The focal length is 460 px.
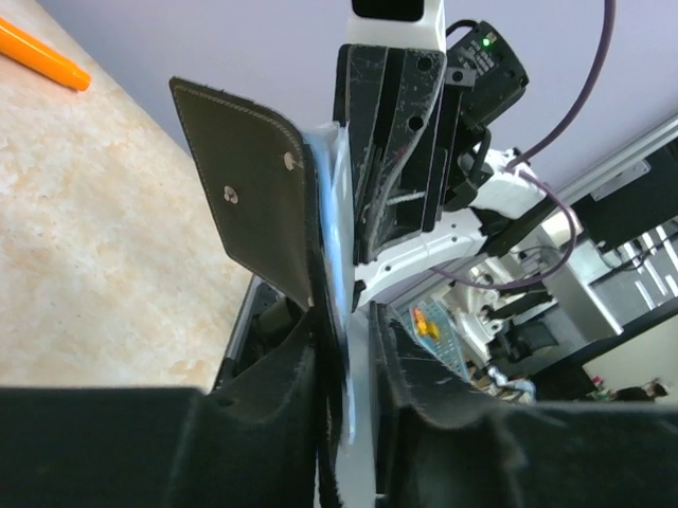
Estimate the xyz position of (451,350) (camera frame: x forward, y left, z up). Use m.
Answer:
(1.059, -0.264, -0.226)

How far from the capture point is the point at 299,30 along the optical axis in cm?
71.6

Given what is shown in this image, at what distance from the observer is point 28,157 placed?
468mm

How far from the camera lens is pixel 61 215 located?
0.459 m

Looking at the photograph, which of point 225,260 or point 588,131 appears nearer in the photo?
point 225,260

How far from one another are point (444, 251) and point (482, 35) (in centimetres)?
30.9

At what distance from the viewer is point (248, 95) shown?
0.765 metres

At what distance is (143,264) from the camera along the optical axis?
1.688 ft

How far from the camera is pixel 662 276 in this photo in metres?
4.171

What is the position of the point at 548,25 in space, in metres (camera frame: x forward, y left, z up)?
(0.691, -0.323, 0.352)

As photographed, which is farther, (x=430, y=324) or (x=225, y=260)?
(x=430, y=324)

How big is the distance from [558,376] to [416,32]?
453.4cm

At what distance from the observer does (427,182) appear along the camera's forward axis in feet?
0.855

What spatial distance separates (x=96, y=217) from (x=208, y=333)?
17.5cm

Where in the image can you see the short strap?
(255, 191)

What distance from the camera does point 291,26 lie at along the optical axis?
714 mm

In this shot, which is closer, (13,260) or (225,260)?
(13,260)

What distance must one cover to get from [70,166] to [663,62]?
0.875 metres
